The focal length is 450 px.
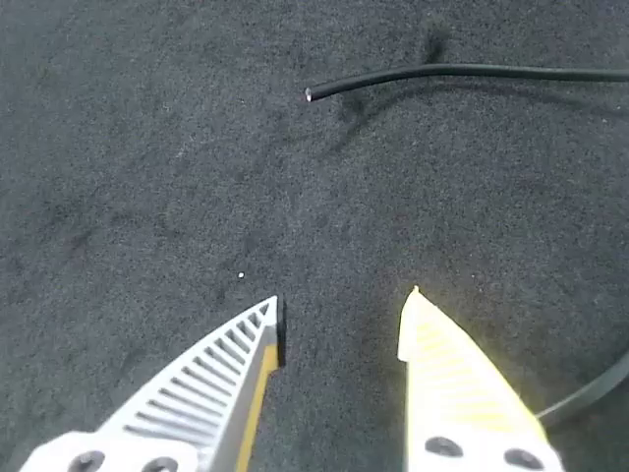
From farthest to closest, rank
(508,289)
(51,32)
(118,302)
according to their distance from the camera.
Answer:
(51,32)
(118,302)
(508,289)

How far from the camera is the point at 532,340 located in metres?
0.151

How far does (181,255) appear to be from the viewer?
0.594 feet

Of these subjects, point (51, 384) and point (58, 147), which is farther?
point (58, 147)

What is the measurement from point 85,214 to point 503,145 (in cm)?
17.5

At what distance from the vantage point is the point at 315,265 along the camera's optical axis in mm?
171

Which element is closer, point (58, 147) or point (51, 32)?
point (58, 147)

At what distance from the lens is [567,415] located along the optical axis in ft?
0.469

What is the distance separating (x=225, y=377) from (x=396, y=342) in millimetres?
82

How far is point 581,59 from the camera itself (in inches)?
7.11

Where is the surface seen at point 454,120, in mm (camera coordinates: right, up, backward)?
(60, 44, -180)

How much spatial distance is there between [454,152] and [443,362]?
10.3cm

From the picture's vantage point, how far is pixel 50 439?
0.166 metres

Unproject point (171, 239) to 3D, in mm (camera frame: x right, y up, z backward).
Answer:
(-55, -4, -184)

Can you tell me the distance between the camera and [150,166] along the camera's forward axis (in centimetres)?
19.6

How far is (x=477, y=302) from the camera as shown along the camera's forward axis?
15.7 cm

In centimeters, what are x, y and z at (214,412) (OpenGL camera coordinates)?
(-1.7, -3.4, -8.3)

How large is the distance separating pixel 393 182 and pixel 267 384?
0.295 ft

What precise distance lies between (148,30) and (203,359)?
18.3 cm

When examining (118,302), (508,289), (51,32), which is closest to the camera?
(508,289)

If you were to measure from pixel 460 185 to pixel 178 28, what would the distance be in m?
0.152

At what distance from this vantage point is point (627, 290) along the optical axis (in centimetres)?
15.2

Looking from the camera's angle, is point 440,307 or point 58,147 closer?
point 440,307
